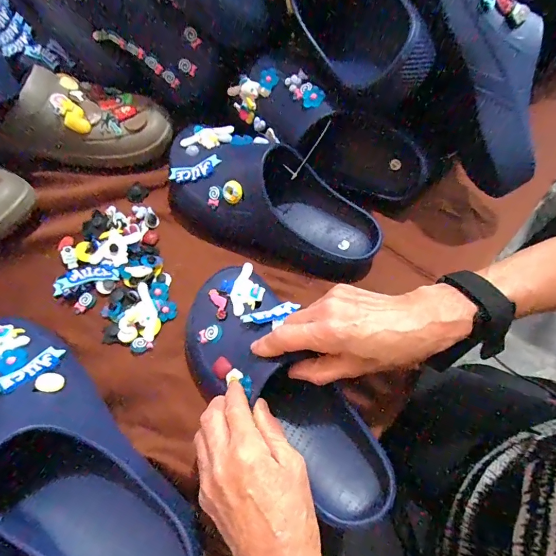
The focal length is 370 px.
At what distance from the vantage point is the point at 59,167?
0.499 m

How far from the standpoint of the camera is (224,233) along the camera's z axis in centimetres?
44.3

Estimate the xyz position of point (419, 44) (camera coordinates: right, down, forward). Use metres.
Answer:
(0.135, -0.223, 0.352)

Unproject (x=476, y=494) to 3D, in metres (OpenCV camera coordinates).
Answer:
(0.192, 0.210, 0.357)

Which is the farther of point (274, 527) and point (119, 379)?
point (119, 379)

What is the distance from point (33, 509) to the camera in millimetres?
299

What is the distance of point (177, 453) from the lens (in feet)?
1.156

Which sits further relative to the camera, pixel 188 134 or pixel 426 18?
pixel 188 134

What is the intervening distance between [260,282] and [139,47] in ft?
1.039

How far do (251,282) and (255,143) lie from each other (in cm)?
16.7

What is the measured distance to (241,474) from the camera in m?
0.249

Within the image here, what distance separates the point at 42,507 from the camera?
303mm

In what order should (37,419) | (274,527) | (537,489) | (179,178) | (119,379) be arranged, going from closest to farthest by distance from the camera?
(274,527), (537,489), (37,419), (119,379), (179,178)

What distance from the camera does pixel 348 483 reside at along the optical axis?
31.9cm

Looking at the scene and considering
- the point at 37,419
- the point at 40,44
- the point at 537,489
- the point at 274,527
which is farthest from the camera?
the point at 40,44

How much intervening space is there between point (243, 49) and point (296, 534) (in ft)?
1.587

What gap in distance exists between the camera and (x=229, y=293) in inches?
14.41

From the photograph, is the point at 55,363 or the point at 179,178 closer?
the point at 55,363

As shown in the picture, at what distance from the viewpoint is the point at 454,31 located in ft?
1.105

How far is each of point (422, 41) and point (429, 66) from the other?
0.026 m

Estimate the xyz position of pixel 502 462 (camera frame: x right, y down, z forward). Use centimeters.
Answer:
(22.6, 18.6, 37.1)

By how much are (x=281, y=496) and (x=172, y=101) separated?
0.468m

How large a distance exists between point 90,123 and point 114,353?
288 millimetres
